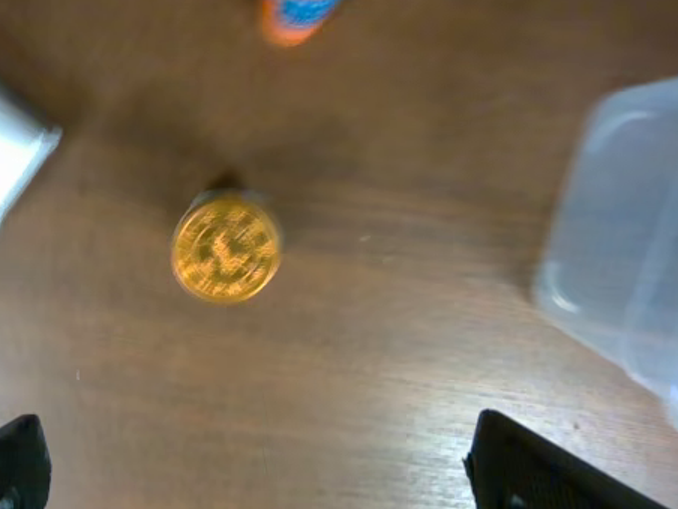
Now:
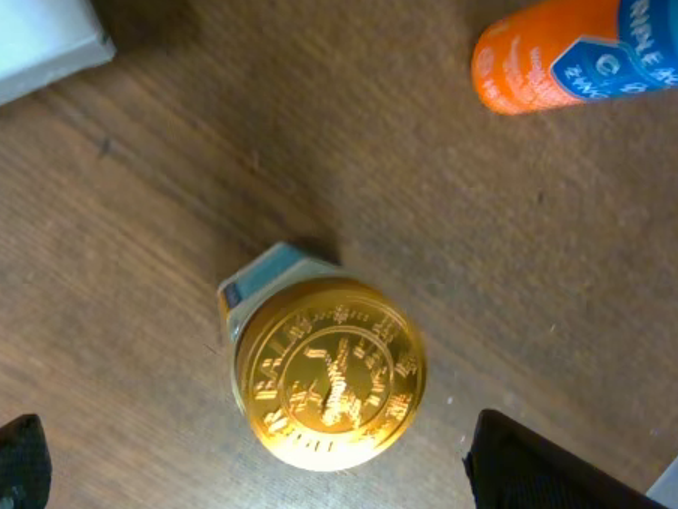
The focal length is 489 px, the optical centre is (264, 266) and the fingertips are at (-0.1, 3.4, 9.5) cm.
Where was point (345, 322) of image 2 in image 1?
[212, 221]
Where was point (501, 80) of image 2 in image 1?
[277, 25]
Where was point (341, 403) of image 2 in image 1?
[229, 263]
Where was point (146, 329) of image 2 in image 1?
[154, 277]
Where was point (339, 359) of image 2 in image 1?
[216, 242]
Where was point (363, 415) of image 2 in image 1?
[246, 264]
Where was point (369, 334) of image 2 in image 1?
[228, 223]
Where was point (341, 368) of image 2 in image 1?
[219, 246]
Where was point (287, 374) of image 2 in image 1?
[195, 258]
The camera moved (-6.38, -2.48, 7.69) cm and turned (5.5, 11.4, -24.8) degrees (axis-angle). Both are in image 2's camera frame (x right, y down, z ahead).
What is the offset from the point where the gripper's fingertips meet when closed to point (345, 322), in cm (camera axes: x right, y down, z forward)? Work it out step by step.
Same point in image 1: (212, 221)
Lens distortion: small
Without the rotation = (212, 221) rotated by (-5.5, -11.4, 24.8) degrees = (129, 227)
Parallax in x = 129 - 345 = -216 px
Pixels from centre = 129 - 264 = -135 px
Depth = (focal length * move right - pixels from centre * move ahead) / parallax = (489 * (-6.38) - (-135) * 7.69) / (-216) = (-3119.82 - (-1038.15)) / (-216) = -2081.67 / (-216) = 9.6 cm
Right of the camera = (x - centre x) * depth / focal length = (345 - 264) * 9.6 / 489 = 1.6 cm
Down from the camera = (y - centre y) * depth / focal length = (322 - 266) * 9.6 / 489 = 1.1 cm
From the fingertips = (right, down, depth) - fingertips = (1.6, 1.1, 9.6) - (-0.1, 3.4, 9.5) = (1.7, -2.3, 0.1) cm
If I closed now, would that point be between the fingertips? no
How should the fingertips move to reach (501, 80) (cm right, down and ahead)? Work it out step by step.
Same point in image 1: (277, 25)
Lens distortion: small
Without the rotation = (277, 25) rotated by (-5.5, -11.4, 24.8) degrees = (270, 87)
Parallax in x = 270 - 501 = -231 px
Pixels from centre = 270 - 264 = 6 px
Depth = (focal length * move right - pixels from centre * move ahead) / parallax = (489 * (-6.38) - 6 * 7.69) / (-231) = (-3119.82 - 46.14) / (-231) = -3165.96 / (-231) = 13.7 cm
Right of the camera = (x - centre x) * depth / focal length = (501 - 264) * 13.7 / 489 = 6.6 cm
Down from the camera = (y - centre y) * depth / focal length = (80 - 266) * 13.7 / 489 = -5.2 cm
From the fingertips = (right, down, depth) - fingertips = (6.6, -5.2, 13.7) - (-0.1, 3.4, 9.5) = (6.7, -8.6, 4.2) cm
If I closed now, would that point be between the fingertips? no
